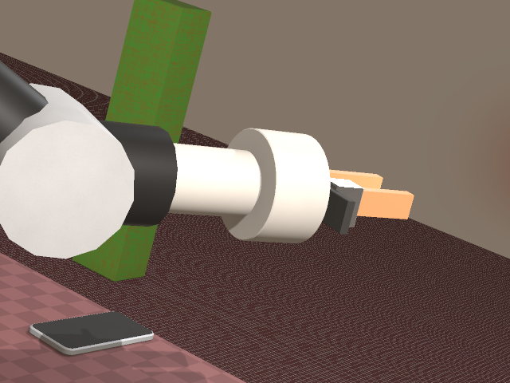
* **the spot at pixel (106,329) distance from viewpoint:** 1.33m
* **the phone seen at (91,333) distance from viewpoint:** 1.31m
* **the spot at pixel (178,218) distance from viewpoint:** 4.64m
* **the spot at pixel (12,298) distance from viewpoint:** 1.37m
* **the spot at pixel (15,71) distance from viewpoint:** 6.73m
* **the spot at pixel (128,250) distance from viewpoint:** 3.72m
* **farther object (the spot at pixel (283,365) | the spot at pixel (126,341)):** The spot at pixel (283,365)
